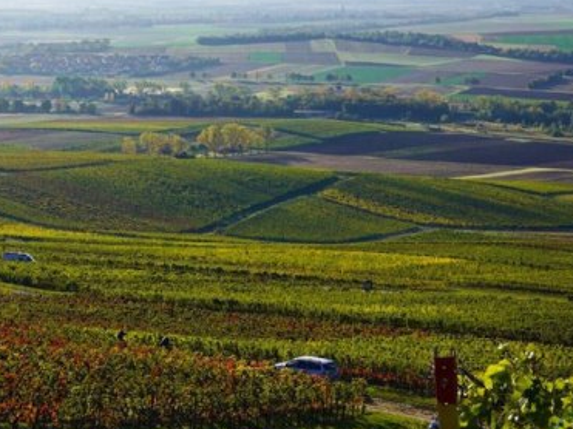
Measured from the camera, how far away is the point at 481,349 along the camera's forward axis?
6777 centimetres

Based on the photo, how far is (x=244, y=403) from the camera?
5069cm

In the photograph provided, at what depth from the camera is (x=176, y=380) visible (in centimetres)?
5119

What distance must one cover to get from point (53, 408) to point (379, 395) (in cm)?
1810

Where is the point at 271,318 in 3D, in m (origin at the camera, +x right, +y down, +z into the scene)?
(-0.87, 5.98, 76.36)

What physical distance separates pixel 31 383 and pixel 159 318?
26812 mm

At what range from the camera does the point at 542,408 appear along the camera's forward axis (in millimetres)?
16314

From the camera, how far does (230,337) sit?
6985cm

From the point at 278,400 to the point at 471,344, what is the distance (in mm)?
20103

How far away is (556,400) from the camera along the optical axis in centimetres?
1687

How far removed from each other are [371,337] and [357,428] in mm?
20388

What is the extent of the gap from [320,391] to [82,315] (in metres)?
23.2

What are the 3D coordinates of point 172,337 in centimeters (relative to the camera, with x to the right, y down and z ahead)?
(-572, 617, 6699)

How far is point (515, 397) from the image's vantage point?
1645 centimetres

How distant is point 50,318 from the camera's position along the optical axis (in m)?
69.9

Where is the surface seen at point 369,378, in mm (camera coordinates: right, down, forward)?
(3895, 7673, 61985)

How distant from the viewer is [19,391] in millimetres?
46260

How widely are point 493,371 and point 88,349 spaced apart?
41389mm
